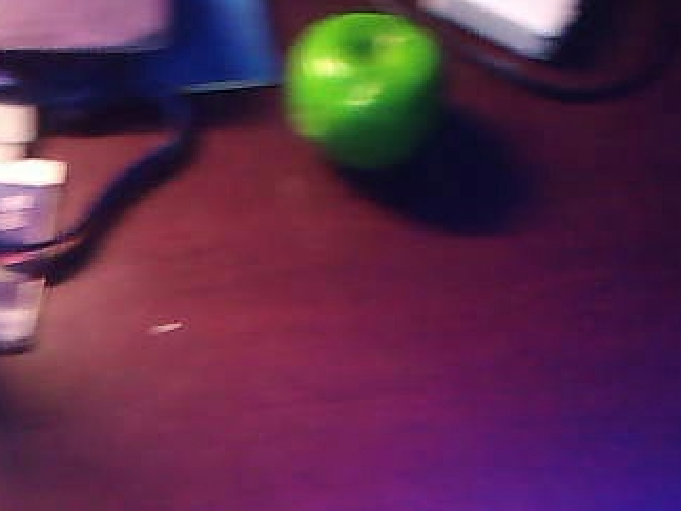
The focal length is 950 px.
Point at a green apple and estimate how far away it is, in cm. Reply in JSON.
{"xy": [364, 72], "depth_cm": 46.9}
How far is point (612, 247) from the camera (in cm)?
51.3
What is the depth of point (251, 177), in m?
0.51
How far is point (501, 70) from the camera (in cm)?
56.7
